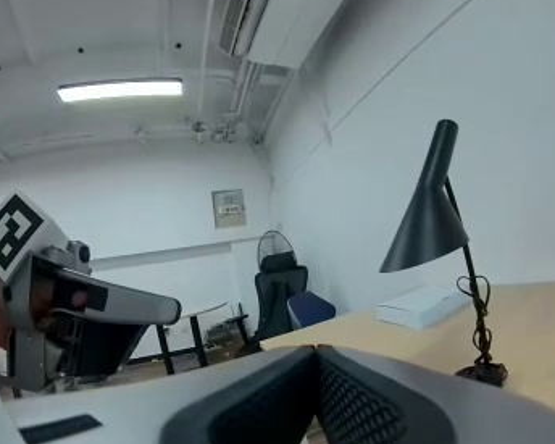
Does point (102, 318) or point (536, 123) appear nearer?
point (102, 318)

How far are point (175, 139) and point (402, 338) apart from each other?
370.2 cm

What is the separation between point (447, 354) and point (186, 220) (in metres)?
3.300

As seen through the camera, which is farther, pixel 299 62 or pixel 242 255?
pixel 242 255

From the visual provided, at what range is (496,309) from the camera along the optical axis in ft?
1.916

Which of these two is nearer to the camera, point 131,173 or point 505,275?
point 505,275

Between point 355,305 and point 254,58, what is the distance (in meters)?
2.364

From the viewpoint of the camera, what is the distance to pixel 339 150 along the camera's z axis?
6.457 feet

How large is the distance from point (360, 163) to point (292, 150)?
4.209ft

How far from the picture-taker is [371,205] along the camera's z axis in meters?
1.653

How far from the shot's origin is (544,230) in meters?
0.618

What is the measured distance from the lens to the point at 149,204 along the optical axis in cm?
318.2

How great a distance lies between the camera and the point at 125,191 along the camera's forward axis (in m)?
3.108

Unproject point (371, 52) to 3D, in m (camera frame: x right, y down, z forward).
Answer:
(0.633, -1.231, 1.461)

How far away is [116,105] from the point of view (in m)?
2.672

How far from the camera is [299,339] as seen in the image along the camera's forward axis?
869 mm

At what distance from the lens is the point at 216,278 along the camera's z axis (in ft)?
10.802

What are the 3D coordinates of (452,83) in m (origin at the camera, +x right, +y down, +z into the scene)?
(0.859, -0.725, 0.944)

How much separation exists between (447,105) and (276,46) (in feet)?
5.026

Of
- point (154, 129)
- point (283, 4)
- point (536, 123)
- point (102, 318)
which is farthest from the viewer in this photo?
point (154, 129)

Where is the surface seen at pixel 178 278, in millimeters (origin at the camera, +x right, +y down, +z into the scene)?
(-1324, 734, 3150)

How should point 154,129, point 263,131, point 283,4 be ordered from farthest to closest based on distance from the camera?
point 263,131, point 154,129, point 283,4

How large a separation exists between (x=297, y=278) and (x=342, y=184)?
87.4 cm
